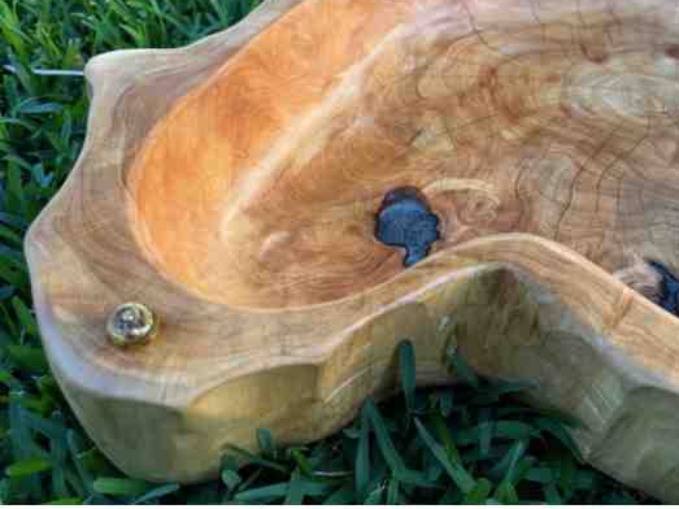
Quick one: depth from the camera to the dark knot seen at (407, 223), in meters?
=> Seen from the camera, the dark knot seen at (407, 223) lies at a depth of 0.686 meters.
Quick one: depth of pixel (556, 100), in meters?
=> Seen from the camera, pixel (556, 100) lies at a depth of 0.760 meters.
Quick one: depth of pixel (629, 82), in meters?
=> Seen from the camera, pixel (629, 82) lies at a depth of 0.770 meters.
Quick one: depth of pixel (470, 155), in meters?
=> Seen from the camera, pixel (470, 155) lies at a depth of 0.727 meters.
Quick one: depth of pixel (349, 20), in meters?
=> Seen from the camera, pixel (349, 20) lies at a depth of 0.753 meters.
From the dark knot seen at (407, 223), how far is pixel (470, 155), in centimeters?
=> The direct distance between the dark knot seen at (407, 223) and pixel (470, 155) works out to 6.4 centimeters.
